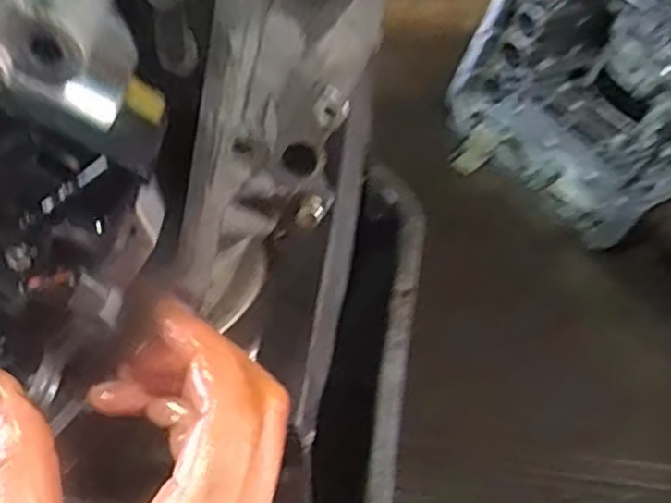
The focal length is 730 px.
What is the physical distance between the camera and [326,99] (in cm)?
31.9

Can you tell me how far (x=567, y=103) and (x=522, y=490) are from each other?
491 mm

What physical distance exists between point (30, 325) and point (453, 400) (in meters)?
0.600

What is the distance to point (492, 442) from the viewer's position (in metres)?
0.749

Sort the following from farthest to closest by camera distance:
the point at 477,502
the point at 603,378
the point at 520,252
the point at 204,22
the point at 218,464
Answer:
the point at 520,252 → the point at 603,378 → the point at 477,502 → the point at 218,464 → the point at 204,22

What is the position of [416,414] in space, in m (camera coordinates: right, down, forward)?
(0.083, 0.171, 0.767)

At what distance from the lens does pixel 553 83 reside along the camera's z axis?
3.295 ft

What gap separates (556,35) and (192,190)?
0.877m

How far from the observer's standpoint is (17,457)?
0.211m

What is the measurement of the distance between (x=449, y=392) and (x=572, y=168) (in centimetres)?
34.6

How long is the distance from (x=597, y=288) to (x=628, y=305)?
3.9 centimetres

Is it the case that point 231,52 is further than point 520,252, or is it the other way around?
point 520,252

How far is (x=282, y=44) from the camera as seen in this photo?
0.302m

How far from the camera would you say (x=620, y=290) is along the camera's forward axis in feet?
2.890

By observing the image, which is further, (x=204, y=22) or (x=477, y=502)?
(x=477, y=502)

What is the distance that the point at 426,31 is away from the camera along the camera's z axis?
3.792 ft

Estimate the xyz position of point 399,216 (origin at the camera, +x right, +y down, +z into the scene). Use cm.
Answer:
(6.4, -3.4, 79.7)

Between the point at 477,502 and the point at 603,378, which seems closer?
the point at 477,502

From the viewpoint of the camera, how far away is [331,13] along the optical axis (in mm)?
301

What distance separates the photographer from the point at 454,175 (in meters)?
1.003

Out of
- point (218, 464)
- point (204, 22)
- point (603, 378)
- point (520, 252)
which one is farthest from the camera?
point (520, 252)

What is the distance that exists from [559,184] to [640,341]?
0.228 metres

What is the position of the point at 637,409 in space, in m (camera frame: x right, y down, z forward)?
(0.307, 0.165, 0.792)
